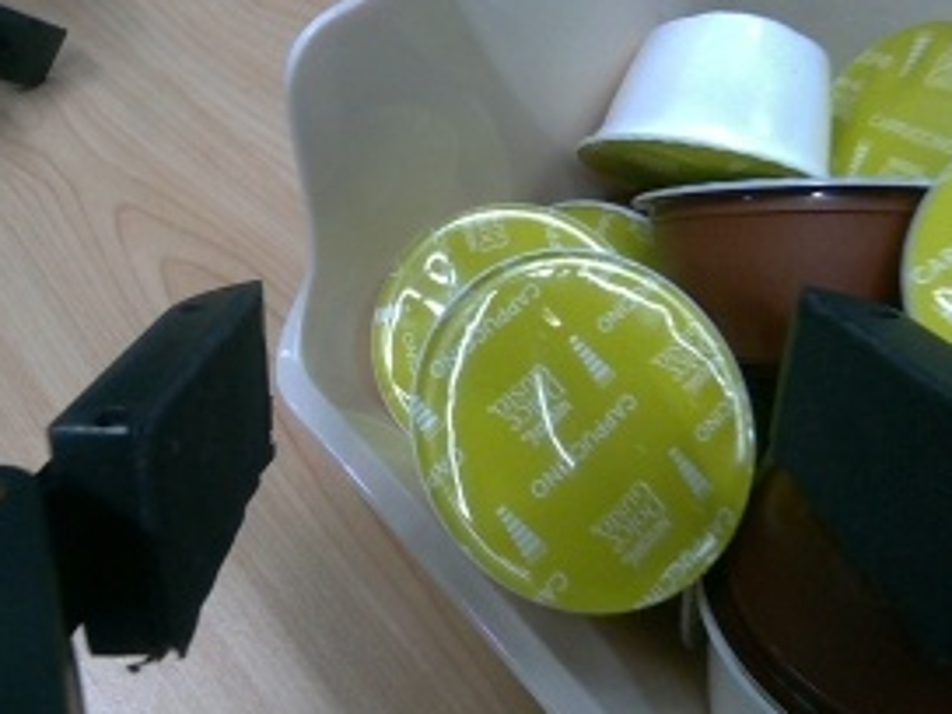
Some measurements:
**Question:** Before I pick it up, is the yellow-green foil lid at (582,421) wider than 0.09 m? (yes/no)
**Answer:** no

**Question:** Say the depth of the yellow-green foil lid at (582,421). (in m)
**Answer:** The depth is 0.110 m.

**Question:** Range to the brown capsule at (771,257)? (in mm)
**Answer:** The camera is 115 mm from the brown capsule at (771,257).

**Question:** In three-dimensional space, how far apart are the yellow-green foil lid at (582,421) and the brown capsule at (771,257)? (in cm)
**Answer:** Straight line: 3.8 cm.

